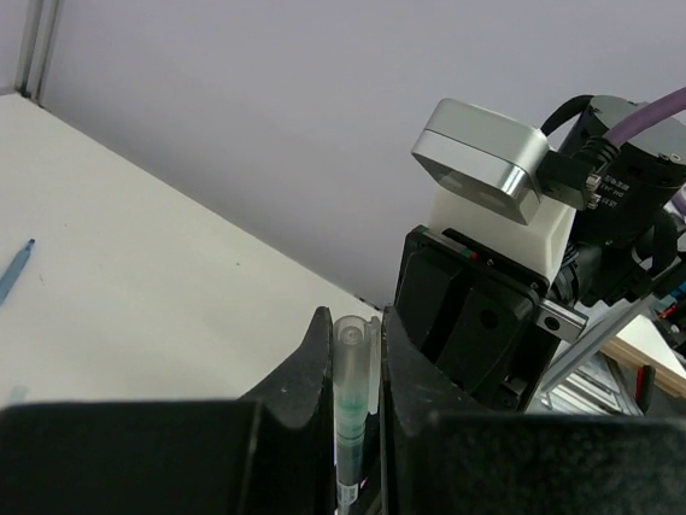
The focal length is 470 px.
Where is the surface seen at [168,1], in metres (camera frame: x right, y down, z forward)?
(-0.254, -0.373, 0.695)

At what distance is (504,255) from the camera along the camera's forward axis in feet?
0.62

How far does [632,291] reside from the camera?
276 millimetres

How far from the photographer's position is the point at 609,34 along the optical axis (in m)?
0.61

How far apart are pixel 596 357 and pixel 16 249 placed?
111.9 centimetres

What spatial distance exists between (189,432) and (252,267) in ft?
2.23

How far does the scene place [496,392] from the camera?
0.20m

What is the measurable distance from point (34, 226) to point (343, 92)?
0.44 metres

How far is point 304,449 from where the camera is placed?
64mm

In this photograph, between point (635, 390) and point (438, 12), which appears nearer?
point (438, 12)

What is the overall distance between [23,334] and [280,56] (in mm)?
492

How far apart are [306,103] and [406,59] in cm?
16.3

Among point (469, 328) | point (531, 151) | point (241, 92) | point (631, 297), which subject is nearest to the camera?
point (531, 151)

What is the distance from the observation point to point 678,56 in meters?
0.60

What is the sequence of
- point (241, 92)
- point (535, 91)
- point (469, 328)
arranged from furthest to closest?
point (241, 92), point (535, 91), point (469, 328)

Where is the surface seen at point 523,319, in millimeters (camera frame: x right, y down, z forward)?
(66, 22, 168)

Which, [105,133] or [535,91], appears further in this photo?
[105,133]

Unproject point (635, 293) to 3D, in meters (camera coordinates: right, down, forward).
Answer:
(0.177, 0.022, 0.276)

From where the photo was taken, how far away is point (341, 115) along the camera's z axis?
72.2cm

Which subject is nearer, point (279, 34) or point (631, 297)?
point (631, 297)

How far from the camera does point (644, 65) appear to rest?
0.62 m

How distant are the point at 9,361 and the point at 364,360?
1.378 ft

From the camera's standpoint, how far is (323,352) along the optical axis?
10.5 centimetres
